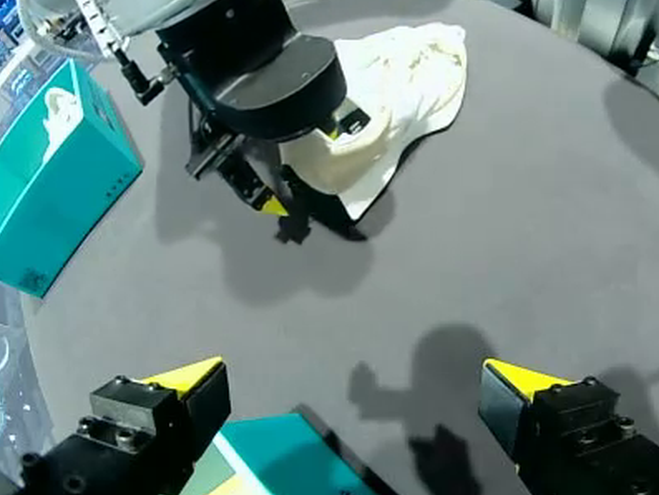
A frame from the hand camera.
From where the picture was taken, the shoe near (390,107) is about 0.30 m away.
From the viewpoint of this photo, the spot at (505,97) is 0.36 m away.
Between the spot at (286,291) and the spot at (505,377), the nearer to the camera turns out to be the spot at (505,377).
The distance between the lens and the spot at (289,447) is 0.22 m.
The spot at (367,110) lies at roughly 0.29 m from the camera.
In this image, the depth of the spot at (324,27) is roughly 0.50 m.
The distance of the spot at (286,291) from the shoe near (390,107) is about 0.20 m.
